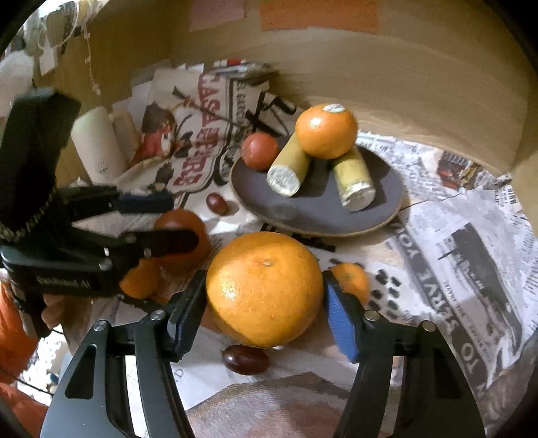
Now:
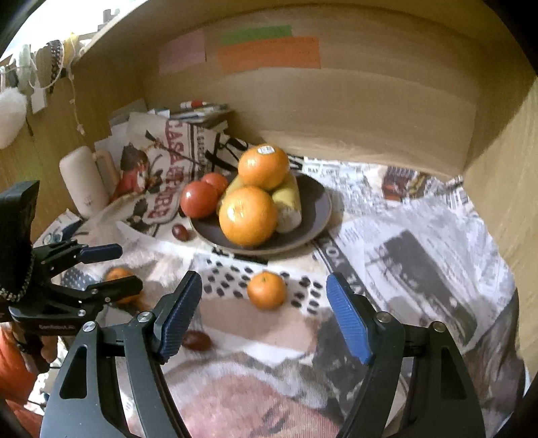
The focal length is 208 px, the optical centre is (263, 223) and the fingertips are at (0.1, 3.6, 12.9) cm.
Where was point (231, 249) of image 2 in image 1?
[289, 228]
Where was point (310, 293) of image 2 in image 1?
[388, 292]
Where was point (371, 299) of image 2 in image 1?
[446, 299]
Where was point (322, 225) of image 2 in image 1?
[396, 207]
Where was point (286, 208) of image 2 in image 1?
[357, 182]
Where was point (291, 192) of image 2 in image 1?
[360, 164]
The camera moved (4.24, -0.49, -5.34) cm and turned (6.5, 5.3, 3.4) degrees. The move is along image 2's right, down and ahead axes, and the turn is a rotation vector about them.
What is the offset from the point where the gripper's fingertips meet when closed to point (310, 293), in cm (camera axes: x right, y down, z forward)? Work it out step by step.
In image 1: (388, 292)
Lens distortion: too large to triangulate
Depth ≈ 18.7 cm
Right of the camera ≈ 4.5 cm
Down from the camera ≈ 6.7 cm
From the fingertips = (right, down, depth) − fingertips = (4.5, 6.7, 18.7) − (0.1, 3.6, 12.9) = (4.4, 3.1, 5.8) cm
Between the fingers? no
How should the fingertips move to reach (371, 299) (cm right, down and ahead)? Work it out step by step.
In image 1: (446, 299)
Lens distortion: too large to triangulate
Depth ≈ 17.4 cm
Right of the camera ≈ 10.6 cm
Down from the camera ≈ 7.4 cm
From the fingertips = (right, down, depth) − fingertips = (10.6, 7.4, 17.4) − (0.1, 3.6, 12.9) = (10.5, 3.8, 4.5) cm
Between the fingers? no
